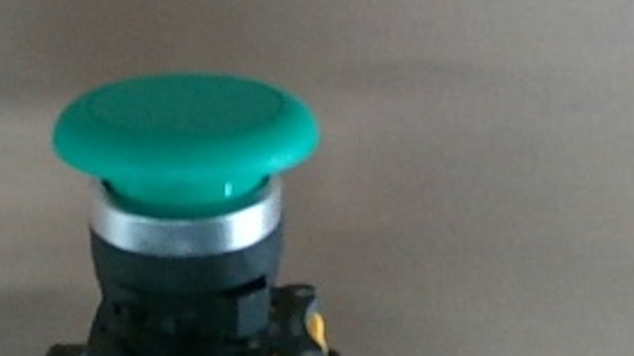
For the green-capped button at pixel x=184, y=143, the width is 3.9 centimeters.
The camera sees the green-capped button at pixel x=184, y=143 at a depth of 12.9 centimeters.
